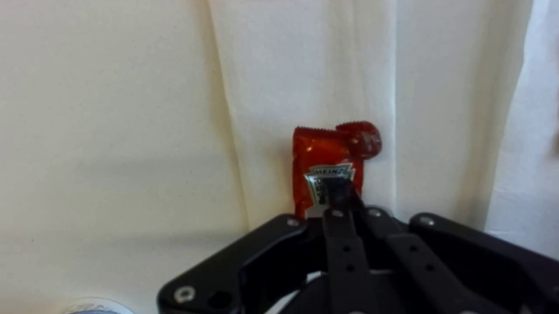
### What's the distance to pixel 54,115 from the camera position?
16.3 centimetres

### Let me check the distance from pixel 497,164 to the red sauce sachet at 321,146.
9.3 centimetres

### how far away is pixel 427,66 from the camera in this shot
15.1 centimetres

### Camera-to-red sauce sachet at 321,146 range?
15.4 centimetres

### What is the Euclidean distance between pixel 427,66 and pixel 54,115?
18.6 centimetres

### Which lies at the greater depth: pixel 237,235 or pixel 232,112?
Pixel 237,235

### Okay, pixel 361,32 versus pixel 258,242: which one's closer to the camera?
Pixel 258,242

### 7 centimetres: is pixel 497,164 farther than that from the camera? True or false?
True

